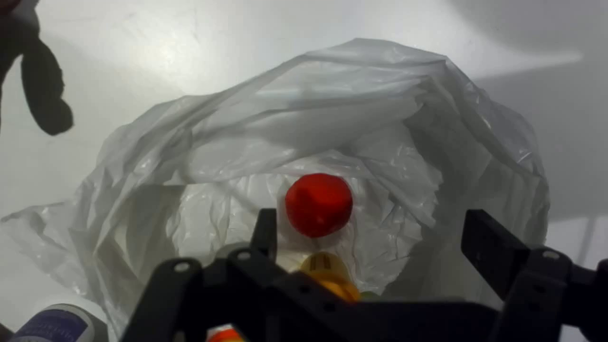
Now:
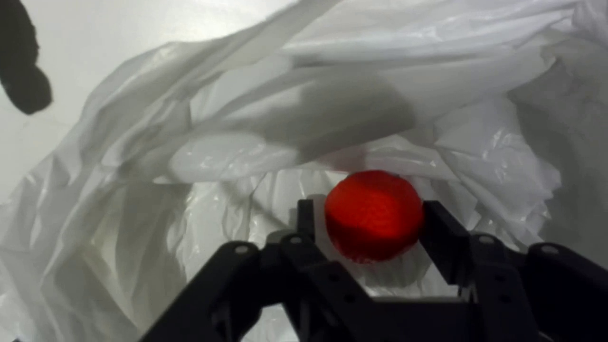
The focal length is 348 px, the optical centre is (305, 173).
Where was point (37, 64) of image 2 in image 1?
[62, 97]
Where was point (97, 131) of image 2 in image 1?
[135, 150]
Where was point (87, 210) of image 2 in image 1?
[122, 204]
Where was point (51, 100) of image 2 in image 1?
[72, 124]
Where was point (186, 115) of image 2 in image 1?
[189, 137]
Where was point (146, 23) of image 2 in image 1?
[151, 68]
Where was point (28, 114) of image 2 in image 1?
[52, 134]
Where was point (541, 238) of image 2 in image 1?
[434, 219]
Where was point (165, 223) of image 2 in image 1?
[164, 216]
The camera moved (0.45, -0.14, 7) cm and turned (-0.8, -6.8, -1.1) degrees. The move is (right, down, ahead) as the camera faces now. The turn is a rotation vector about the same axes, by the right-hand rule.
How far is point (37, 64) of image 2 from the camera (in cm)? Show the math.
Match in image 1: (62, 97)
Lens distortion: small
Without the rotation = (62, 97) rotated by (0.8, 6.8, 1.1) degrees = (120, 93)
Disparity in x = 120 - 37 = 83 px
Pixels from centre = 120 - 305 = -185 px
Depth = (focal length · move right - pixels from centre · move ahead) / disparity = (348 · 0.45 - (-185) · 7) / 83 = (156.6 - (-1295)) / 83 = 1451.6 / 83 = 17.5 cm
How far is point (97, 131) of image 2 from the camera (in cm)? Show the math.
Match in image 1: (135, 150)
Lens distortion: small
Without the rotation = (135, 150) rotated by (0.8, 6.8, 1.1) degrees = (184, 144)
Disparity in x = 184 - 97 = 87 px
Pixels from centre = 184 - 305 = -121 px
Depth = (focal length · move right - pixels from centre · move ahead) / disparity = (348 · 0.45 - (-121) · 7) / 87 = (156.6 - (-847)) / 87 = 1003.6 / 87 = 11.5 cm
